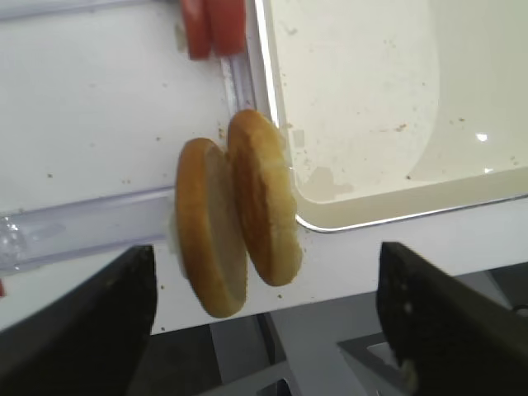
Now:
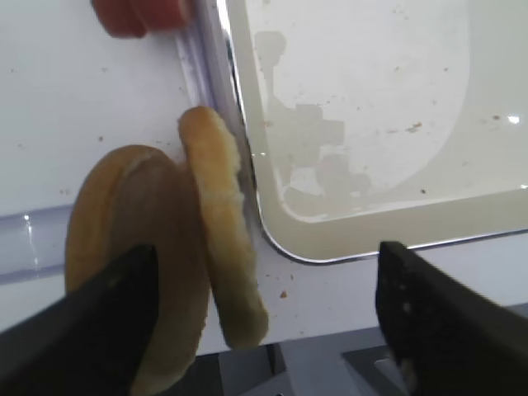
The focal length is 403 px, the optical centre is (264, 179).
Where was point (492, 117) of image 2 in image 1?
[459, 119]
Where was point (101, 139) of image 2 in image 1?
[158, 139]
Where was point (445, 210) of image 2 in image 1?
[426, 192]
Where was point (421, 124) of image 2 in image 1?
[405, 125]
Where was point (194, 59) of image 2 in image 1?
[235, 77]
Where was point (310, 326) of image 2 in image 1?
[321, 291]
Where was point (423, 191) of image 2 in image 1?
[408, 178]
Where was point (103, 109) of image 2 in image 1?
[163, 114]
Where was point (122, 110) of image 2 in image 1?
[177, 115]
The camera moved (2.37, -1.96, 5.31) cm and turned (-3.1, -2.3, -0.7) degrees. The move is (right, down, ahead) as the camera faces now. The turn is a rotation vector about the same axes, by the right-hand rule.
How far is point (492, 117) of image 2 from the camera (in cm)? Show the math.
In image 1: (459, 119)
Lens distortion: small
Corrected for the turn = (459, 119) rotated by (3.1, 2.3, 0.7) degrees = (482, 98)
Disparity in y = 98 - 117 = -19 px
Pixels from centre = 98 - 179 = -81 px
Depth = (focal length × move down - pixels from centre × move ahead) / disparity = (403 × (-1.96) - (-81) × 5.31) / (-19) = (-789.88 - (-430.11)) / (-19) = -359.77 / (-19) = 18.9 cm
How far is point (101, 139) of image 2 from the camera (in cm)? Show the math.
In image 1: (158, 139)
Lens distortion: small
Corrected for the turn = (158, 139) rotated by (3.1, 2.3, 0.7) degrees = (175, 116)
Disparity in x = 175 - 101 = 74 px
Pixels from centre = 175 - 264 = -89 px
Depth = (focal length × move right - pixels from centre × move ahead) / disparity = (403 × 2.37 - (-89) × 5.31) / 74 = (955.11 - (-472.59)) / 74 = 1427.7 / 74 = 19.3 cm
